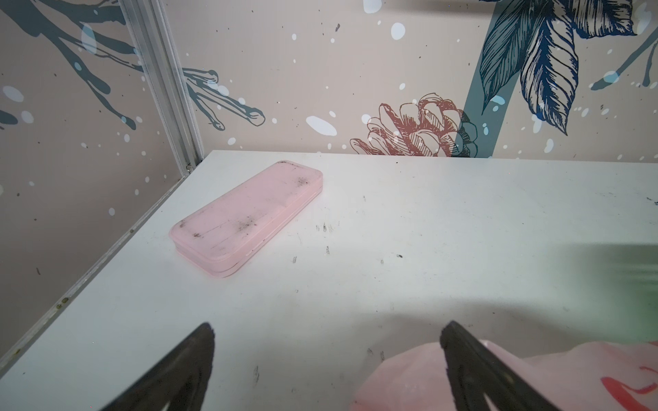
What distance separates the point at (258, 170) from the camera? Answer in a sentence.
The z-distance from the camera to the point at (258, 170) is 41.8 centimetres.
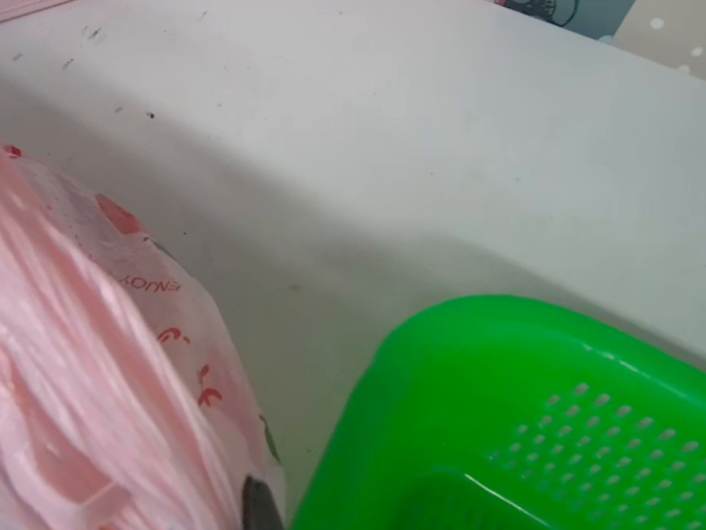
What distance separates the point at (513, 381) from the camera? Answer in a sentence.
The z-distance from the camera to the point at (513, 381) is 23.1 centimetres.
